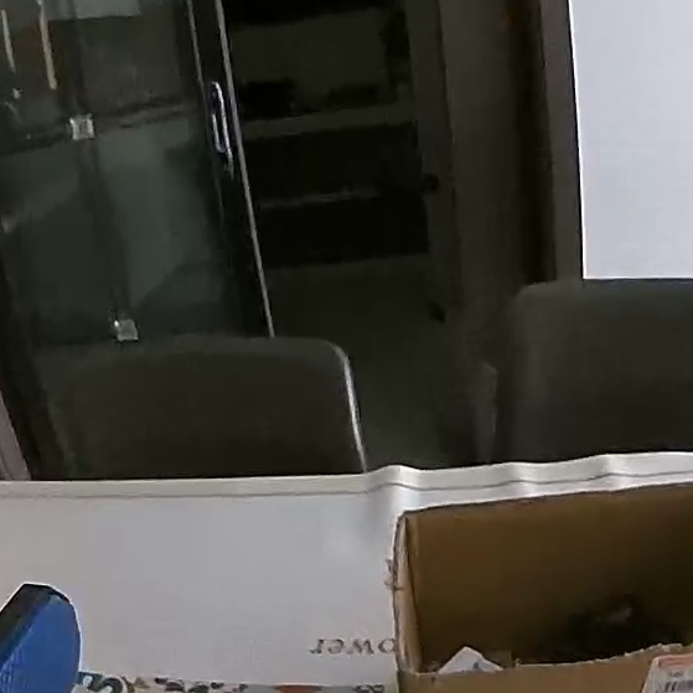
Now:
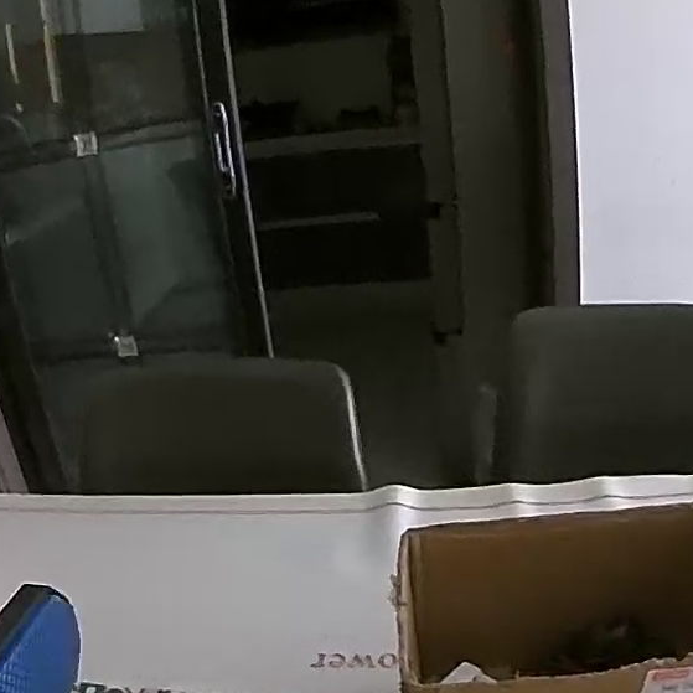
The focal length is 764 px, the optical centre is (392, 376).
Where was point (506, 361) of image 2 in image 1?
[507, 337]
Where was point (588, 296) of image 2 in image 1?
[590, 271]
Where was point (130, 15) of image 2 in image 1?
out of view
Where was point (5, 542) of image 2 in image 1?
[0, 531]
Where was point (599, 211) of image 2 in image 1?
[600, 185]
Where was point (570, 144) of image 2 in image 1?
[570, 118]
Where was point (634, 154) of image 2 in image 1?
[635, 127]
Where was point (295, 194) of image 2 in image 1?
[292, 172]
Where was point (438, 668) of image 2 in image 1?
[438, 655]
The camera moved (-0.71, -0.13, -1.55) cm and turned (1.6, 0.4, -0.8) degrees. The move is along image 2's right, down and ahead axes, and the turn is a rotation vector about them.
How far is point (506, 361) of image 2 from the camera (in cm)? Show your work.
Match in image 1: (507, 337)
Lens distortion: small
Without the rotation = (507, 337) rotated by (-1.6, -0.4, 0.8) degrees = (502, 360)
Parallax in x = 502 − 506 = -4 px, too small to triangulate
Estimated depth ≈ 98.6 cm
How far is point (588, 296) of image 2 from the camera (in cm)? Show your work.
Match in image 1: (590, 271)
Lens distortion: small
Without the rotation = (590, 271) rotated by (-1.6, -0.4, 0.8) degrees = (585, 296)
Parallax in x = 585 − 588 = -3 px, too small to triangulate
Estimated depth ≈ 159.2 cm
